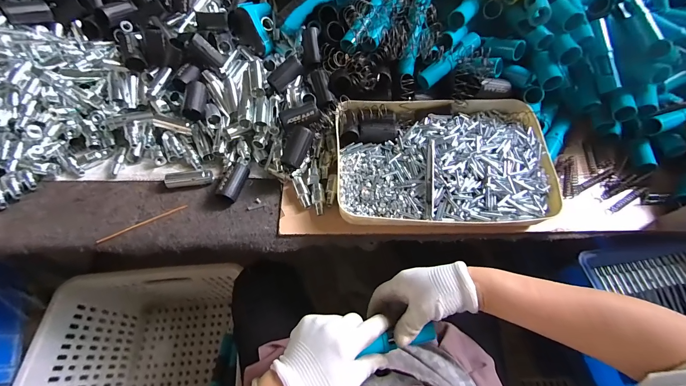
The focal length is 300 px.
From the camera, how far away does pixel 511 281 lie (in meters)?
0.329

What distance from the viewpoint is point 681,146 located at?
0.475 metres

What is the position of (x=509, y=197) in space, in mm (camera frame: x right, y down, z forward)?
(236, 7, 420)

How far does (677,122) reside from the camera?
47.4cm

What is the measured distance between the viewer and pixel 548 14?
1.486ft

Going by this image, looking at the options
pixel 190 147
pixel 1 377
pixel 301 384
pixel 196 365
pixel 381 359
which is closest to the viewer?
pixel 301 384

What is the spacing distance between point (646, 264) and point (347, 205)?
22.32 inches

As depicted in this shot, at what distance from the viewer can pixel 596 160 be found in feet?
1.707

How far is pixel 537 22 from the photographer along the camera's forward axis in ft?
1.514

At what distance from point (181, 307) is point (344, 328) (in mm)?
809

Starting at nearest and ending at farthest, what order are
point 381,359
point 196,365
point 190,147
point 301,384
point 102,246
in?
1. point 301,384
2. point 381,359
3. point 102,246
4. point 190,147
5. point 196,365

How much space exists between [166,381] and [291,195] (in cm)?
76.8

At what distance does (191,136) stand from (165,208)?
134mm

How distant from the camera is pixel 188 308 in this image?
932 mm

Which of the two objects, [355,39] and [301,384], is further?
[355,39]

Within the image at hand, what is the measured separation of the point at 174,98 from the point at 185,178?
0.557ft

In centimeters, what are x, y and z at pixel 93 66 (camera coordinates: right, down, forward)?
(-45.0, -22.8, 53.6)

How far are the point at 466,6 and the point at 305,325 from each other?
0.550m

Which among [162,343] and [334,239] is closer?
[334,239]

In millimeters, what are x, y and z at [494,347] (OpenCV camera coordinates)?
(276, 281, 541)

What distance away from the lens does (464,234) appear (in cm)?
46.3

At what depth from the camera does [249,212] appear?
470 mm

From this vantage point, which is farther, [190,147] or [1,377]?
[1,377]
